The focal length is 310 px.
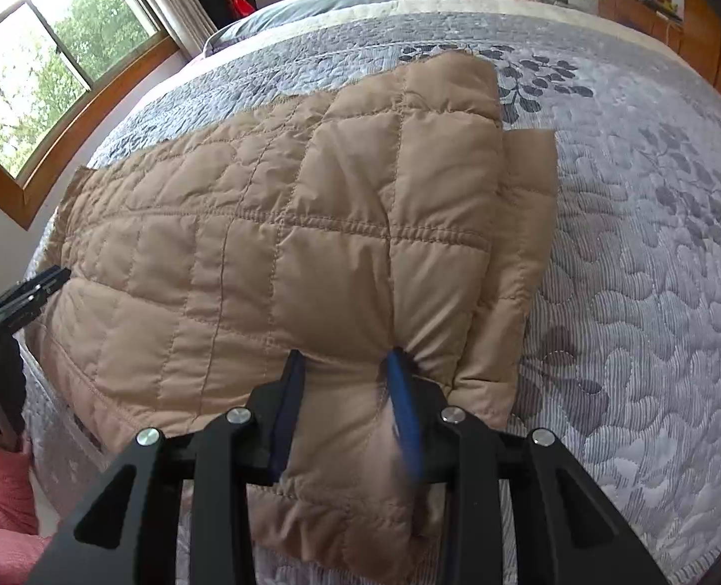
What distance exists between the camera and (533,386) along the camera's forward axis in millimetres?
113

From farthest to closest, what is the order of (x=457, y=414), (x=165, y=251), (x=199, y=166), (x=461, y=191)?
(x=199, y=166), (x=165, y=251), (x=461, y=191), (x=457, y=414)

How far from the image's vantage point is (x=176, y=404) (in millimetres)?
113

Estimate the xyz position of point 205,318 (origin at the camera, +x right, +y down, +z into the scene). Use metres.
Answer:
(-0.069, 0.012, 0.124)

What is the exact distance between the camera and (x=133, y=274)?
138mm

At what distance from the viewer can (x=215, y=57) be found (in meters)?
0.539

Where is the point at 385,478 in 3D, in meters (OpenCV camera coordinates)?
(0.009, 0.066, 0.095)

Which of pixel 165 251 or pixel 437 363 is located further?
pixel 165 251

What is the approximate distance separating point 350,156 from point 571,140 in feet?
0.540

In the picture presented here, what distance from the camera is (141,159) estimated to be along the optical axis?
205 millimetres

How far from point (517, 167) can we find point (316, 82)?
0.837 ft

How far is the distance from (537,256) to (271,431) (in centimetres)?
11.2

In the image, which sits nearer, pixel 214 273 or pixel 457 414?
pixel 457 414

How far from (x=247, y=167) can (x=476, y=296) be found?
125 mm

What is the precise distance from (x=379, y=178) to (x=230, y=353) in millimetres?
96

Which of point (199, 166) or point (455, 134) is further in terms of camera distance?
point (199, 166)

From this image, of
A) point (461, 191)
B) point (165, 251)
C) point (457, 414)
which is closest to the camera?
point (457, 414)

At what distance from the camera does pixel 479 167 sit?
4.19 inches

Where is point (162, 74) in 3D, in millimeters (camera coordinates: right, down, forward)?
(-1174, -1306, 1191)

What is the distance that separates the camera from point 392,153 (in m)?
0.119

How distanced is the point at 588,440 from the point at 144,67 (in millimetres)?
2143

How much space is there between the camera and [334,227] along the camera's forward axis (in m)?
0.119

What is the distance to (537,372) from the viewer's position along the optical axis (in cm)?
11.5
